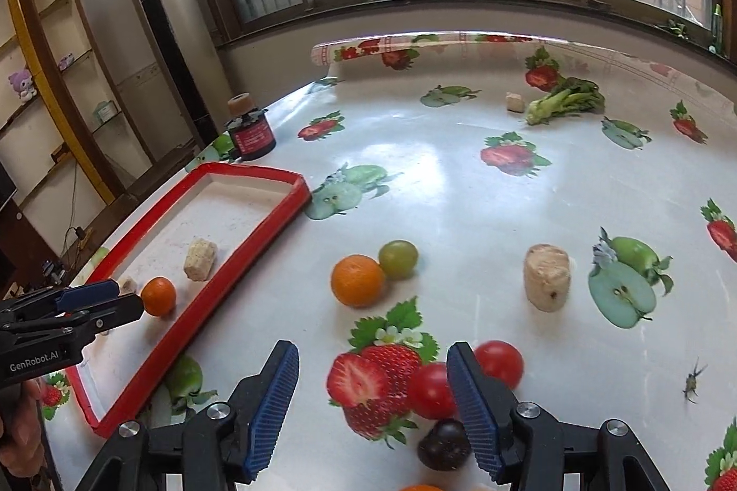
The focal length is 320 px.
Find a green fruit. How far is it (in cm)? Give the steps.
Pixel: (398, 259)
Endpoints: (378, 260), (418, 260)
Apparent size = 418 - 378 = 40 px
Physical size: about 2.7 cm
Depth = focal length * physical size / apparent size = 320 * 2.7 / 40 = 21.6 cm
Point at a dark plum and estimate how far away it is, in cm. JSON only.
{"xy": [444, 444], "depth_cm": 13.4}
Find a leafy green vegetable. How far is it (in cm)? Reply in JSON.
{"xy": [567, 103], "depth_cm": 33.2}
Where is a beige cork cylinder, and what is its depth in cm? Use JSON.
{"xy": [546, 277], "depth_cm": 17.3}
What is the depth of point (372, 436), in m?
0.163
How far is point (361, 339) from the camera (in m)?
0.205
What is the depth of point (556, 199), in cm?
24.9
